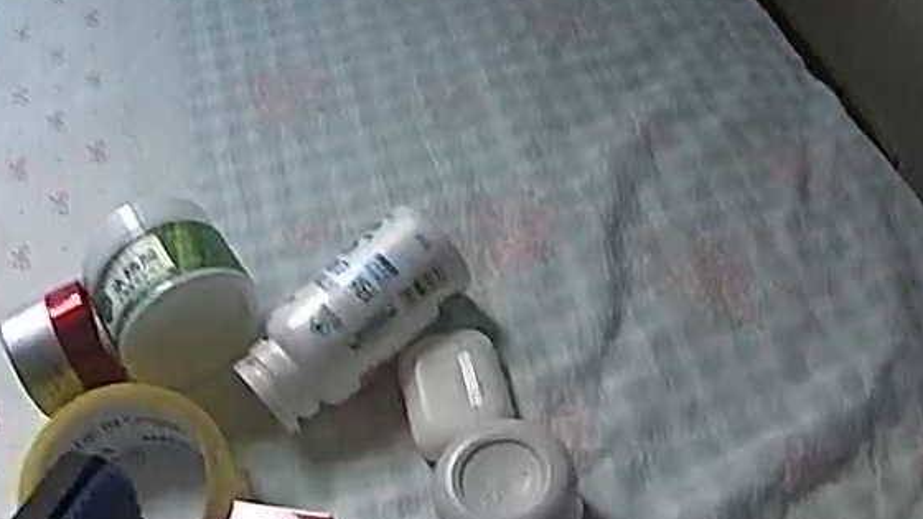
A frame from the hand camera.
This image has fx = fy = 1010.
Q1. Suppose the white bottle near 389,285 got nudged directly toward the yellow tape roll. Would it move to the left or right in the image? Return JSON.
A1. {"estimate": "left"}

Q2. To increase the gap between the yellow tape roll and the white bottle near 389,285 by moving only the yellow tape roll, do I sweep it left or right in the image? Return JSON.
A2. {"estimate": "left"}

